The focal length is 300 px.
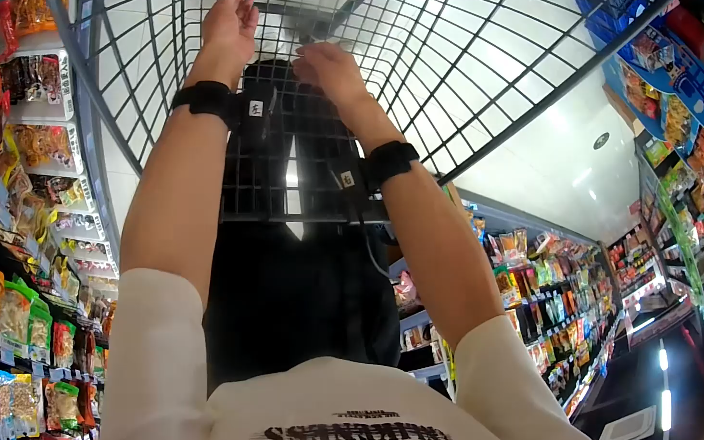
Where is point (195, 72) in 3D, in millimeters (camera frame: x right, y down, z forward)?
(-159, -155, 248)

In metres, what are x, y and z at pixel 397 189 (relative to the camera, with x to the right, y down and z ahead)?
(0.048, -0.032, 0.311)

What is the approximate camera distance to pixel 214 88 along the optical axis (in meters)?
0.244

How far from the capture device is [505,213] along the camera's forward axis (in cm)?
207.1

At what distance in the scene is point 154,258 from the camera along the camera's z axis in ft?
0.594

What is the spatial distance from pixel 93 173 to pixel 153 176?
1.008 meters

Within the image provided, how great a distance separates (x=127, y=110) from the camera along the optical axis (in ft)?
1.811

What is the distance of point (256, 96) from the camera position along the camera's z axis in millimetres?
455

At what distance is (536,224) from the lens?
2334mm

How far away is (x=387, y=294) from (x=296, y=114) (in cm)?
36.2

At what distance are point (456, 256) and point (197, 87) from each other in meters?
0.297

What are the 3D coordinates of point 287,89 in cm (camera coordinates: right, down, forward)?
(-11.3, -23.8, 49.3)

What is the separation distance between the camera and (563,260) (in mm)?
2883

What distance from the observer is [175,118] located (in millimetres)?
225

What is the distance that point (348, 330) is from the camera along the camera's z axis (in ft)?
1.606
